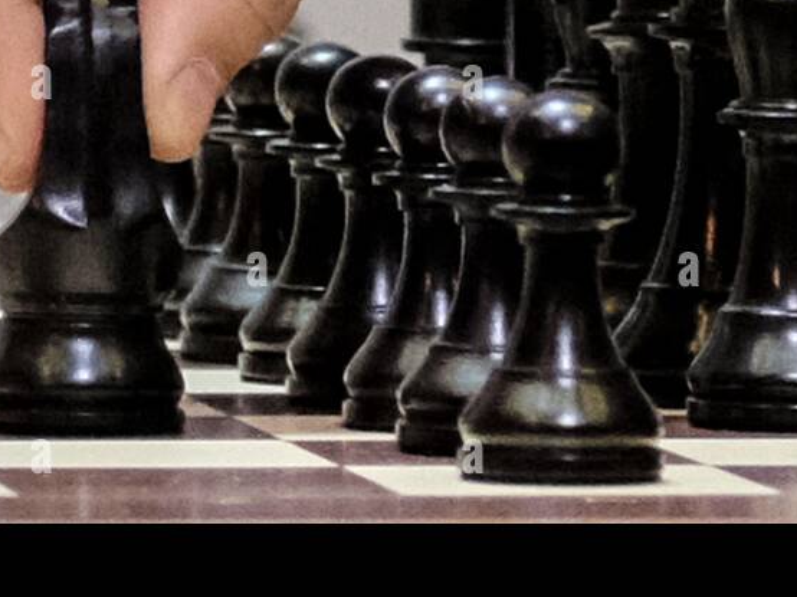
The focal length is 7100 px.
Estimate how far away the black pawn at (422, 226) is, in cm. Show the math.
Endpoints: (443, 66), (382, 432)
True span ≈ 5.2 cm
Span in the image = √((443 - 382)² + (432 - 66)²) = 371 px
Depth = focal length × true span / span in the image = 7100 × 5.2 / 371 = 99.5 cm
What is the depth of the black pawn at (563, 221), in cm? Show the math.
Endpoints: (561, 89), (561, 485)
True span ≈ 5.3 cm
Span in the image = 485 - 89 = 396 px
Depth = focal length × true span / span in the image = 7100 × 5.3 / 396 = 95.0 cm
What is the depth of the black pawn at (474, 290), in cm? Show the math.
Endpoints: (503, 79), (441, 456)
True span ≈ 5.2 cm
Span in the image = √((503 - 441)² + (456 - 79)²) = 382 px
Depth = focal length × true span / span in the image = 7100 × 5.2 / 382 = 96.6 cm
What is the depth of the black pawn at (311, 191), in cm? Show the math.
Endpoints: (324, 42), (277, 383)
True span ≈ 5.1 cm
Span in the image = √((324 - 277)² + (383 - 42)²) = 344 px
Depth = focal length × true span / span in the image = 7100 × 5.1 / 344 = 105.3 cm
